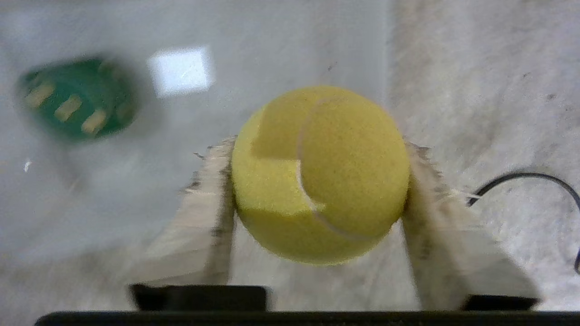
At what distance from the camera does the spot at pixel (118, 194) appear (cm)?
Close to 26.7 centimeters.
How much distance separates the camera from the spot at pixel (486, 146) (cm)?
The spot at pixel (486, 146) sits about 32.6 centimeters away.
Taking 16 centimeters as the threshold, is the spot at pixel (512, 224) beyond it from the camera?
Yes
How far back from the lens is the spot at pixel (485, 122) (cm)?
It's about 31.3 centimeters away.
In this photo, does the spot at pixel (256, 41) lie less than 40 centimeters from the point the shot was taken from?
Yes
